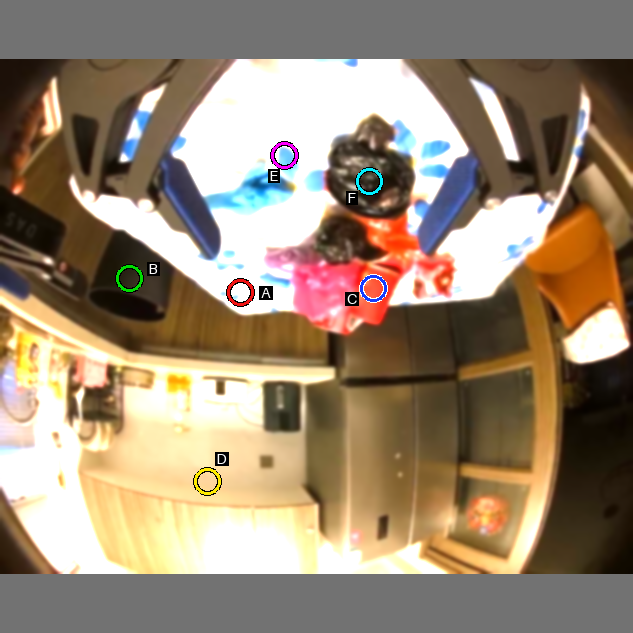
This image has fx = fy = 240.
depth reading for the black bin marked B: 0.37 metres
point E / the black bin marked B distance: 0.39 metres
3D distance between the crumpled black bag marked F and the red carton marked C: 0.17 metres
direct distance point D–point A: 1.41 metres
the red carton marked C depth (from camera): 0.35 metres
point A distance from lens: 0.60 metres
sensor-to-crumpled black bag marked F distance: 0.21 metres
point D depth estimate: 1.23 metres
